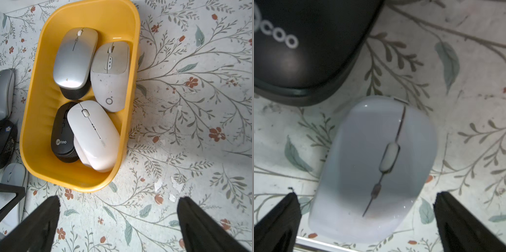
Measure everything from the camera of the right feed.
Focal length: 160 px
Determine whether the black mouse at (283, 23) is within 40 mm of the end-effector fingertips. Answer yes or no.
No
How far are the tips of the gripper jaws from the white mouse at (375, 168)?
28 mm
